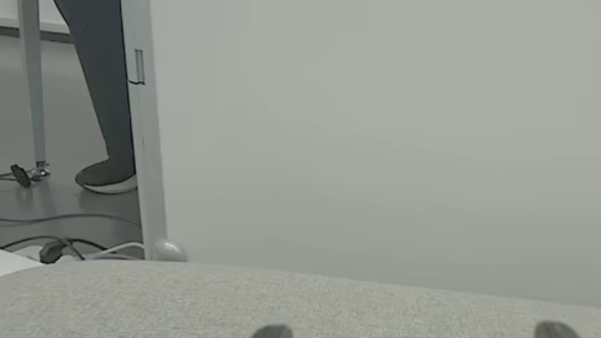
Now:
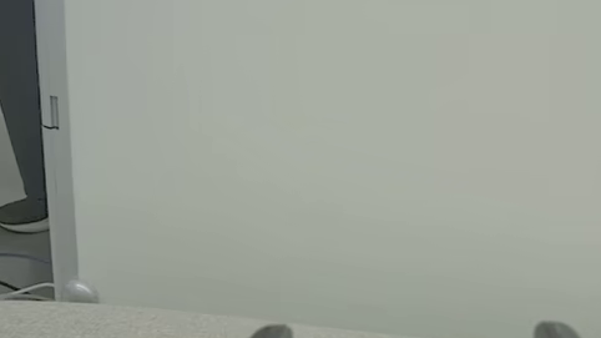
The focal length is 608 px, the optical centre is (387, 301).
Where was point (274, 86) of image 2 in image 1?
[368, 29]
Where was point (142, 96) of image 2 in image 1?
[230, 45]
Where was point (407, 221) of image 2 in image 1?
[507, 173]
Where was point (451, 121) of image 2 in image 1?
[561, 61]
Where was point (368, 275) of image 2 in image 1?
[463, 231]
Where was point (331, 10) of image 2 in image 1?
out of view
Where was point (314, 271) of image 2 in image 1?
[407, 228]
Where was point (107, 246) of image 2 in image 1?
[196, 204]
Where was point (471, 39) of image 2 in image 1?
out of view
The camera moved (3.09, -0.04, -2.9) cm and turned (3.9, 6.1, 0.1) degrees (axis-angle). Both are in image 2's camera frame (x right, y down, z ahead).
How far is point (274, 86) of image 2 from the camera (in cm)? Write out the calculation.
In image 1: (368, 29)
Lens distortion: small
Corrected for the turn = (368, 29) rotated by (-3.9, -6.1, -0.1) degrees = (304, 75)
Disparity in x = 304 - 274 = 30 px
Pixels from centre = 304 - 387 = -83 px
Depth = (focal length * move right - pixels from centre * move ahead) / disparity = (608 * 3.09 - (-83) * (-2.9)) / 30 = (1878.72 - 240.7) / 30 = 1638.02 / 30 = 54.6 cm
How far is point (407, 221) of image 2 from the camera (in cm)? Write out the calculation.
In image 1: (507, 173)
Lens distortion: small
Corrected for the turn = (507, 173) rotated by (-3.9, -6.1, -0.1) degrees = (440, 217)
Disparity in x = 440 - 407 = 33 px
Pixels from centre = 440 - 387 = 53 px
Depth = (focal length * move right - pixels from centre * move ahead) / disparity = (608 * 3.09 - 53 * (-2.9)) / 33 = (1878.72 - (-153.7)) / 33 = 2032.42 / 33 = 61.6 cm
